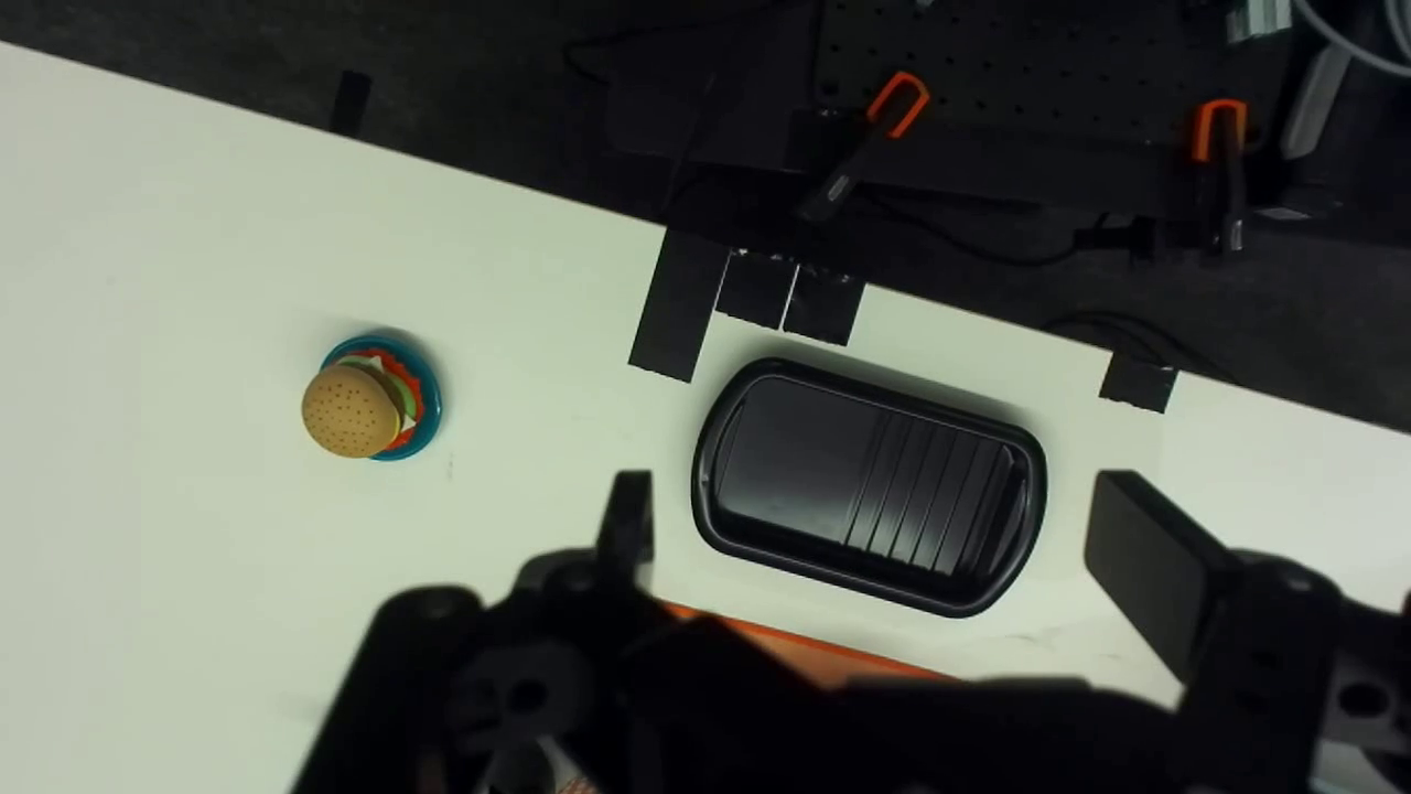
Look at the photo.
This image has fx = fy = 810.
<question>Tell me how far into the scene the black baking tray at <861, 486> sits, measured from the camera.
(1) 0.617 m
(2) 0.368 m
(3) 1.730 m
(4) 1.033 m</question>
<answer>(1) 0.617 m</answer>
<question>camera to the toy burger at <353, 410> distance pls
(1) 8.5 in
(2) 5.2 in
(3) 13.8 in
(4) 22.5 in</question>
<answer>(4) 22.5 in</answer>
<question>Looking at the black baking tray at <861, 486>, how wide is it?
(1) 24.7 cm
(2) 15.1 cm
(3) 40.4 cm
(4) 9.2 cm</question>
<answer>(2) 15.1 cm</answer>
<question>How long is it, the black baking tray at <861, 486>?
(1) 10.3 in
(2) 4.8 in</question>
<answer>(1) 10.3 in</answer>
